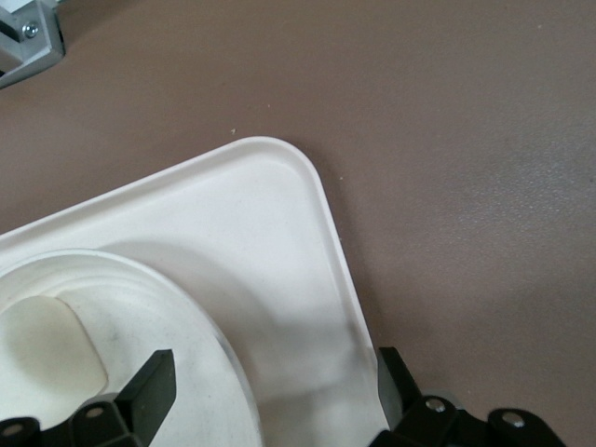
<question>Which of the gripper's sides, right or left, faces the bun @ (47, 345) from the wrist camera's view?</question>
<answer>left</answer>
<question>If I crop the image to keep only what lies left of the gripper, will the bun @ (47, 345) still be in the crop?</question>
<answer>yes</answer>
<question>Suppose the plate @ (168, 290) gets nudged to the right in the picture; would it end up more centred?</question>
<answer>yes</answer>
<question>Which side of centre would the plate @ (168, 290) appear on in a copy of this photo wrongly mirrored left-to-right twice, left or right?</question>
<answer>left</answer>
